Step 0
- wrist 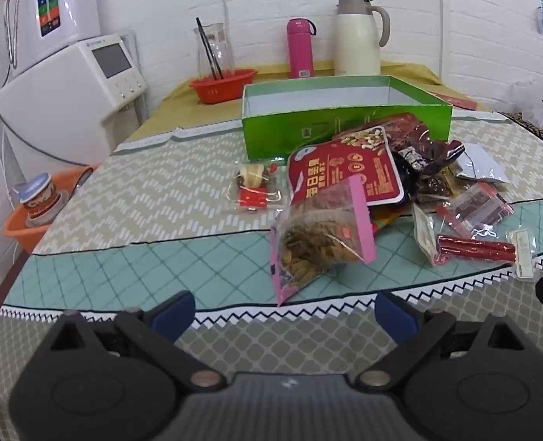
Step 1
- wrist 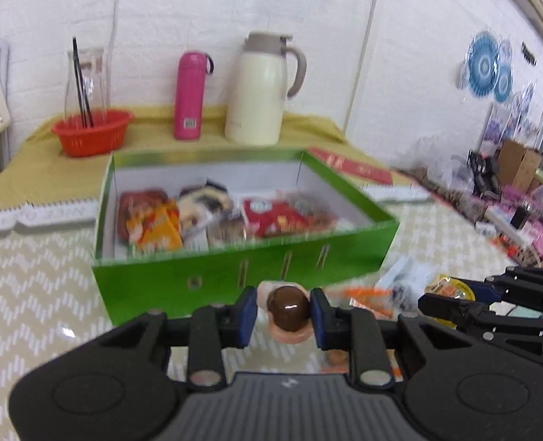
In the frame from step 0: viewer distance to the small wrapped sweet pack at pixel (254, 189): 29.1 centimeters
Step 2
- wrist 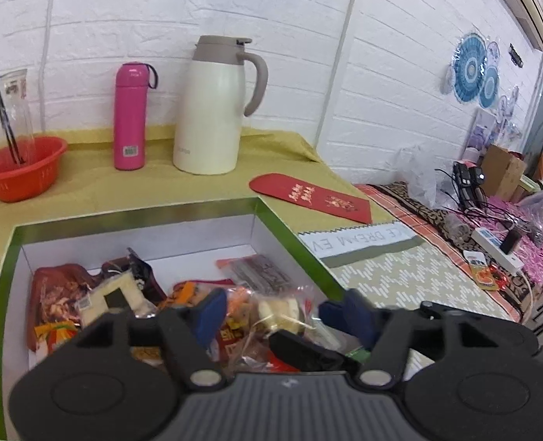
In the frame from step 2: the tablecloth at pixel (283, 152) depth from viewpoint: 67.6 centimeters
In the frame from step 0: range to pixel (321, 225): 18.3 centimeters
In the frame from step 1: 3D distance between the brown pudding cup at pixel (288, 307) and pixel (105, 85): 66.2 centimeters
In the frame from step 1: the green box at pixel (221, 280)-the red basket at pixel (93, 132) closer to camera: the green box
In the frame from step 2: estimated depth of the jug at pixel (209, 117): 47.9 centimeters
